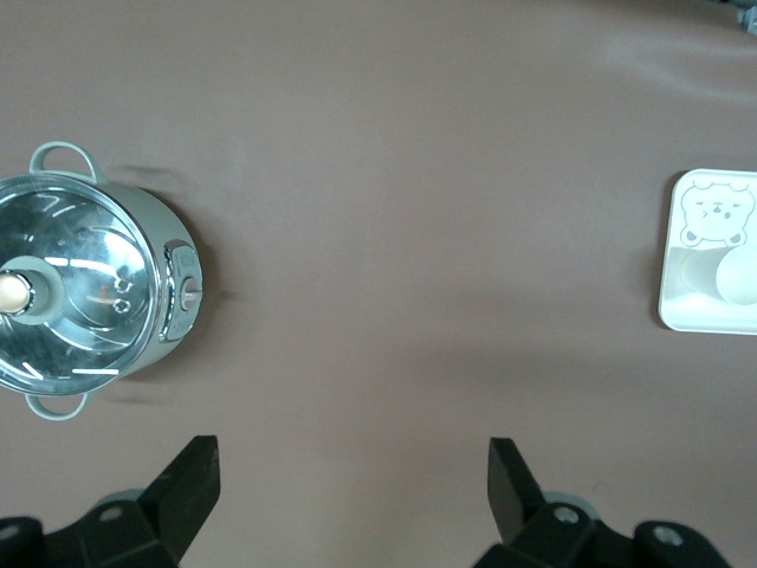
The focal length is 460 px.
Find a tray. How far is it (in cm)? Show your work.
Location: (707, 310)
Endpoints: (707, 169), (707, 333)
Size in the image = 333 − 169 = 164 px
Real size ≈ 22.5 cm
Depth = focal length × real size / size in the image = 460 × 22.5 / 164 = 63.1 cm
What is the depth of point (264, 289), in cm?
62.6
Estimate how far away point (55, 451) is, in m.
0.646
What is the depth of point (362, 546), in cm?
66.6
